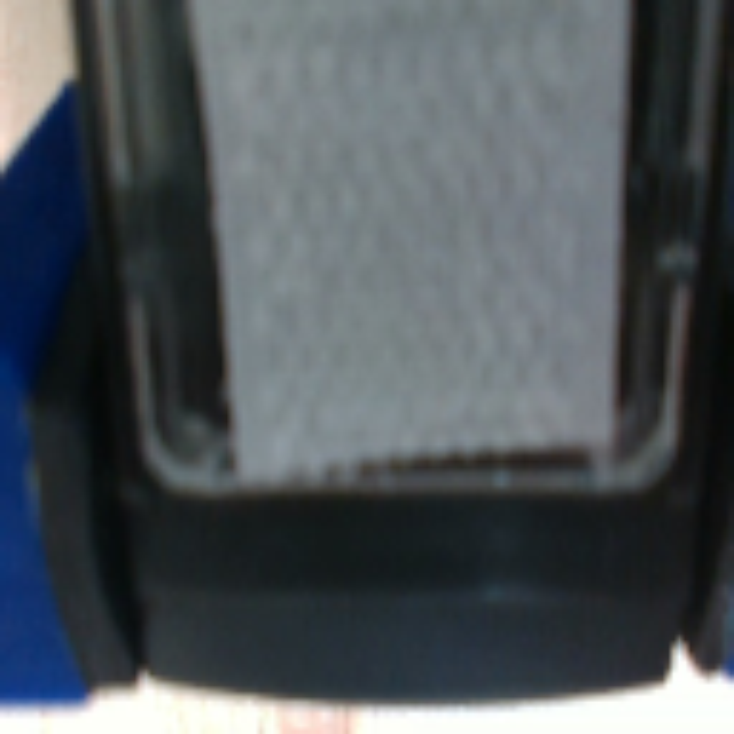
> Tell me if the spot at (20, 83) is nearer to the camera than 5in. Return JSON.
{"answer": false}
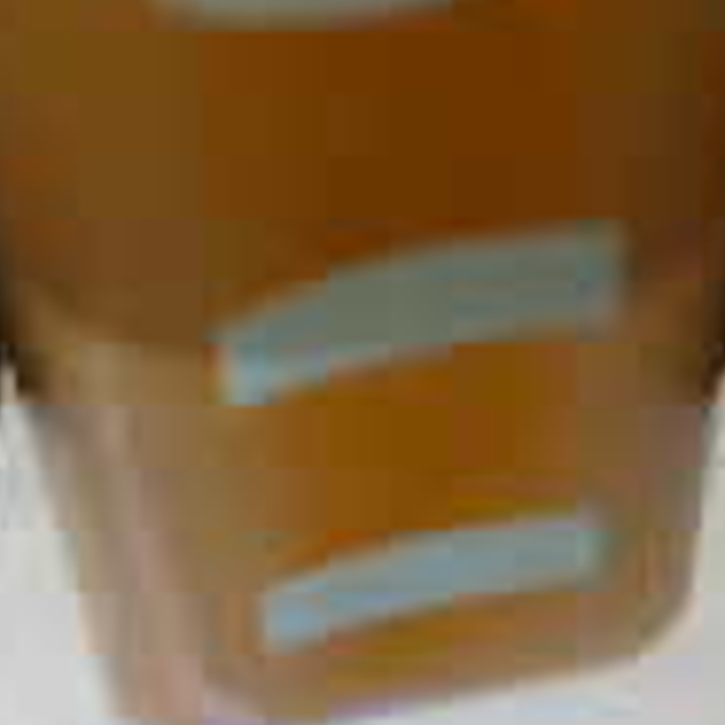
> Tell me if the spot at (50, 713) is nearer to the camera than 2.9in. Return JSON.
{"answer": false}
